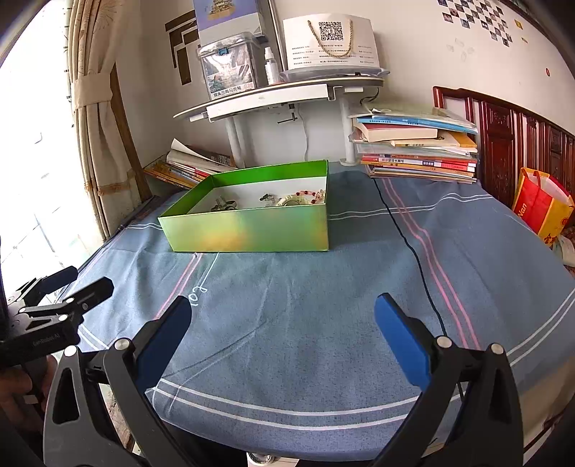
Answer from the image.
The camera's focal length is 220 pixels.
point (247, 286) further from lens than point (390, 68)
A) Yes
B) No
B
What's the z-distance of point (233, 177) from the camera?
A) 9 in
B) 19 in
B
Is point (194, 66) in front of point (158, 254), as seen from the camera?
A) No
B) Yes
A
Please report the distance between the lens and point (464, 259).
A) 4 in
B) 6 in
C) 9 in
C
What is the distance between the camera and point (320, 140)?
A) 11 in
B) 17 in
C) 26 in
D) 40 in
C
How distant is point (194, 66) from point (390, 68)?
A) 16 in
B) 40 in
C) 25 in
C
